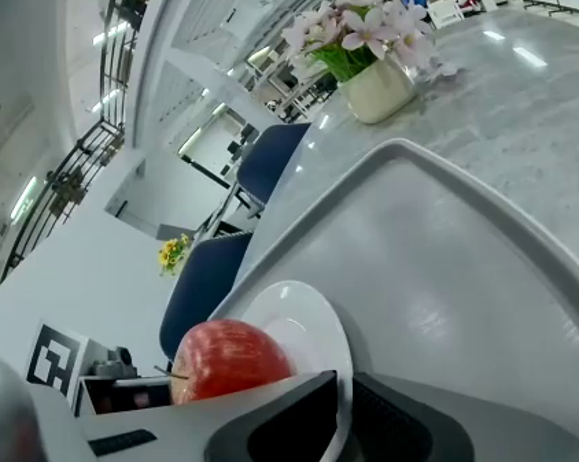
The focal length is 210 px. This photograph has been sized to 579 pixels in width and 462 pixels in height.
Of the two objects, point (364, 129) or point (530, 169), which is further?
point (364, 129)

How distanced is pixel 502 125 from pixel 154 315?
270.6cm

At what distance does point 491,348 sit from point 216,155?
6161 mm

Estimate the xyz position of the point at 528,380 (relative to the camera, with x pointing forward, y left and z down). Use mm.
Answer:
(34, -97, 59)

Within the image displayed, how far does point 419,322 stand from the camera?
0.310 ft

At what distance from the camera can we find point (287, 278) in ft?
0.758

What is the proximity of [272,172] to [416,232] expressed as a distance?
54.9cm

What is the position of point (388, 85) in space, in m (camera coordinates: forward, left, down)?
(0.249, -0.124, -0.211)

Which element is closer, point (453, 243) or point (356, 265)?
point (453, 243)

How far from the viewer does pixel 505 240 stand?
75mm

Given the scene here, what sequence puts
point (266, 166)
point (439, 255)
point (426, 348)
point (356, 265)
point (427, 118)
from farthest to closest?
point (266, 166)
point (427, 118)
point (356, 265)
point (439, 255)
point (426, 348)

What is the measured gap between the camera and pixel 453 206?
11.4cm

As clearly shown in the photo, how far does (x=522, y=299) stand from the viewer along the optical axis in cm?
5.5

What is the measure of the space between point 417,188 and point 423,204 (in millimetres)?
19

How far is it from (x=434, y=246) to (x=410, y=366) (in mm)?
78

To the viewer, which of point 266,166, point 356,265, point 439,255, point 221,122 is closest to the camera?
point 439,255

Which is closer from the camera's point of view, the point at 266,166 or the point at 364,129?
the point at 364,129

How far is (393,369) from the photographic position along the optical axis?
0.091m

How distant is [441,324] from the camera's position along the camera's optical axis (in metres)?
0.084

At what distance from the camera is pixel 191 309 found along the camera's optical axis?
0.431m

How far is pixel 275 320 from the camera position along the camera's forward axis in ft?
0.553

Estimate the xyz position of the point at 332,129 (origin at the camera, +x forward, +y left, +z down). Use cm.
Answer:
(45.2, -8.7, -23.0)

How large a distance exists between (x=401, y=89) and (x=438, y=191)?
215mm
